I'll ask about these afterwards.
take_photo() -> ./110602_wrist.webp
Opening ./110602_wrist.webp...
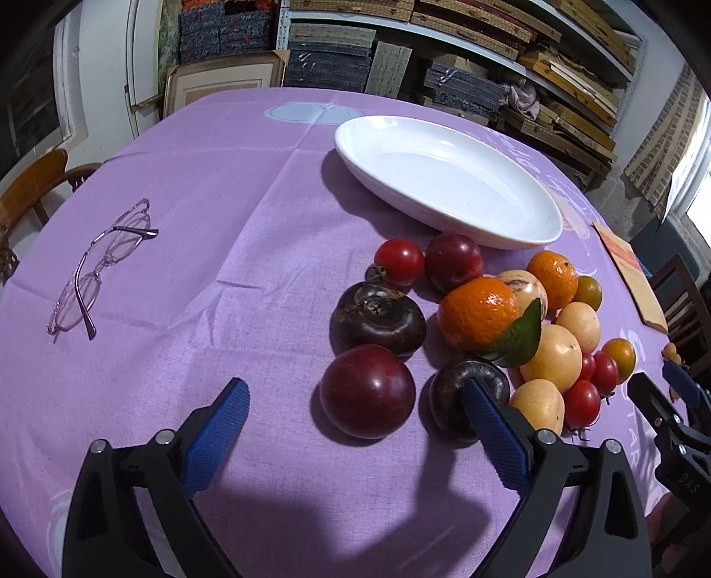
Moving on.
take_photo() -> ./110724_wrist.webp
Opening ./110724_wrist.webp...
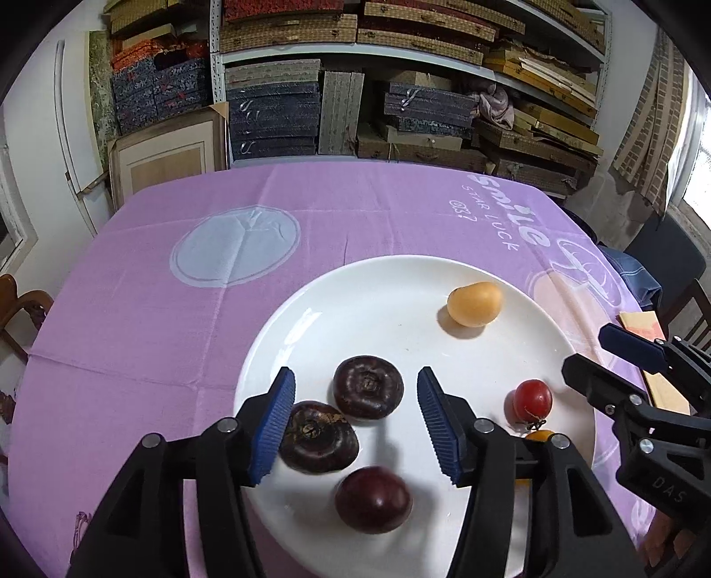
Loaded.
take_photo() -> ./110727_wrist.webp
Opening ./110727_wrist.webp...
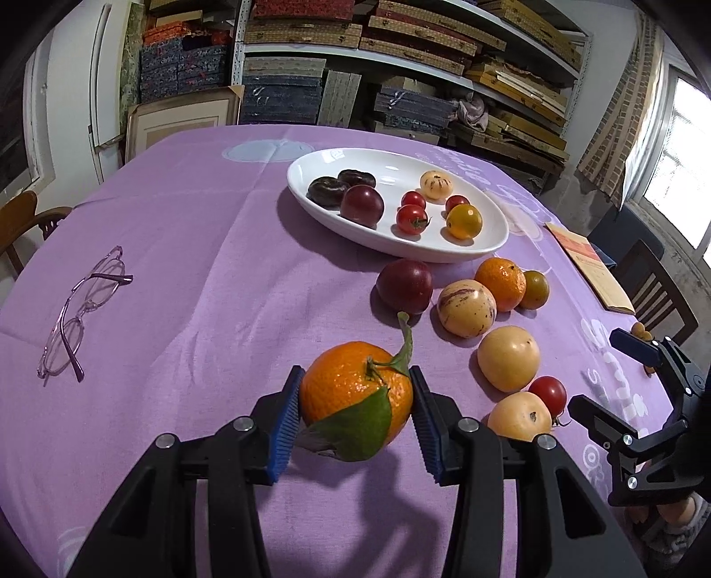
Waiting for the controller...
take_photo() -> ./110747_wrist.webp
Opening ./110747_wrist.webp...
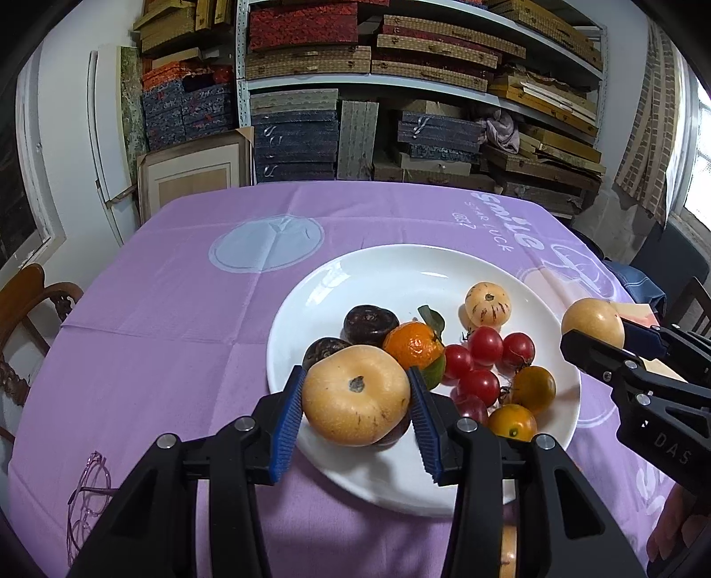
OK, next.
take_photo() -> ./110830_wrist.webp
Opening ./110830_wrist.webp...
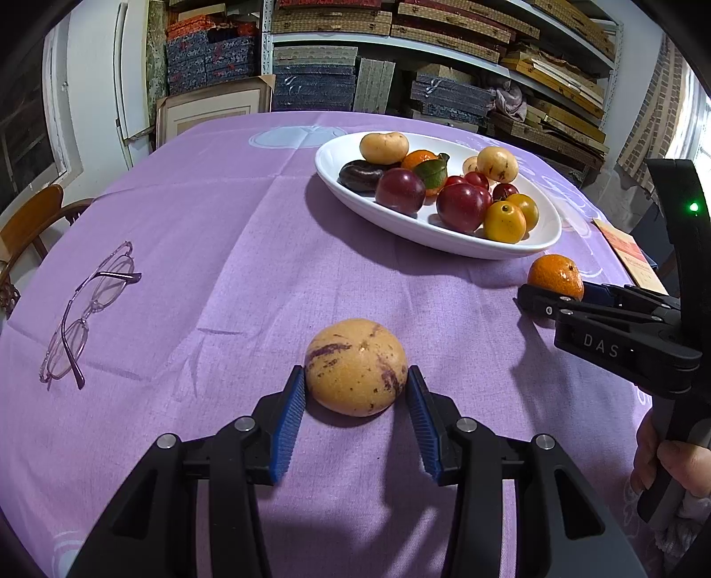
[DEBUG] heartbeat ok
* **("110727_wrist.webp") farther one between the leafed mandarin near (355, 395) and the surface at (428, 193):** surface at (428, 193)
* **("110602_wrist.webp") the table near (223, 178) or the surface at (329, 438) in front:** surface at (329, 438)
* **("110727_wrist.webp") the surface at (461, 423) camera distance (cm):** 7.2
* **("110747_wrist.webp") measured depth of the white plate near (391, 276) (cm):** 28.1
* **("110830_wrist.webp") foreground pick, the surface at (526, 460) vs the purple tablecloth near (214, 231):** surface at (526, 460)
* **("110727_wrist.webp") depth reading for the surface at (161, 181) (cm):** 29.4
